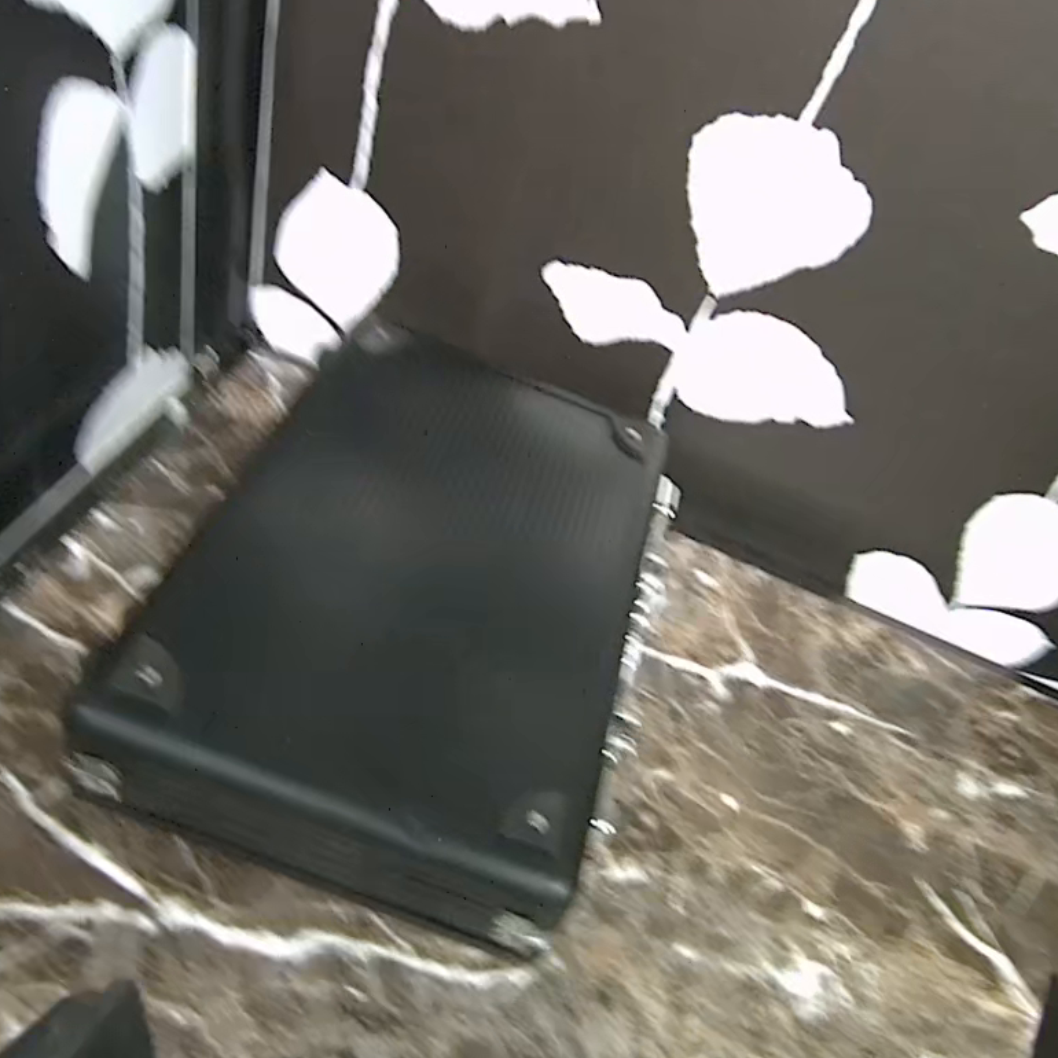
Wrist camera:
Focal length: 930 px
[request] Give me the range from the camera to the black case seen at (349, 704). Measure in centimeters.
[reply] 37.2
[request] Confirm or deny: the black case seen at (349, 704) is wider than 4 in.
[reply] Yes.
